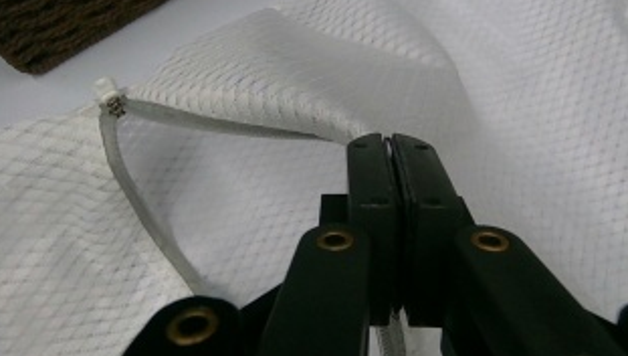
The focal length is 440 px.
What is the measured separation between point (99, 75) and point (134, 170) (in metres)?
0.082

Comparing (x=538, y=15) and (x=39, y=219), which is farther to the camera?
(x=538, y=15)

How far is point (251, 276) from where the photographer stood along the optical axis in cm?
21.3

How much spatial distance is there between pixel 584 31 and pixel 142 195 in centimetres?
26.6

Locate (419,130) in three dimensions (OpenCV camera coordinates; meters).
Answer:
(0.056, -0.025, 0.228)

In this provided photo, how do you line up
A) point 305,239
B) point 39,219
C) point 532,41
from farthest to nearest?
point 532,41 → point 39,219 → point 305,239

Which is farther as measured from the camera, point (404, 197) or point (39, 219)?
point (39, 219)

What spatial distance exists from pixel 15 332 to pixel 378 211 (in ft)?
0.651

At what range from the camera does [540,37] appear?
0.253m

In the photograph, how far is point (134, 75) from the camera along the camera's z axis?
0.270 metres

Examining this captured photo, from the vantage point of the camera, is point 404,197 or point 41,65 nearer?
point 404,197

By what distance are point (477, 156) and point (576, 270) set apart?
7.3 cm

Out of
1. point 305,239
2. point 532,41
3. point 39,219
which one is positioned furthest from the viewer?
point 532,41

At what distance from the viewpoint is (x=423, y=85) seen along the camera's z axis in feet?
0.791

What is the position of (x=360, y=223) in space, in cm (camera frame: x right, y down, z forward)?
(0.9, 0.8, 8.1)

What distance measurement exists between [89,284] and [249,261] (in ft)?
0.236

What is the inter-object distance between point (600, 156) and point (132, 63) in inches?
10.88

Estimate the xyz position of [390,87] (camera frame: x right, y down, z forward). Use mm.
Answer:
(42, -49, 236)

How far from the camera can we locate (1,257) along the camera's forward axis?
8.05 inches

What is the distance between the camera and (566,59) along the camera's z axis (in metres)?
0.245

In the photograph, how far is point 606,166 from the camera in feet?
0.729

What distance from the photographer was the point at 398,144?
10.8 cm

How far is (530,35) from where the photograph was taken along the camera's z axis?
0.256 m
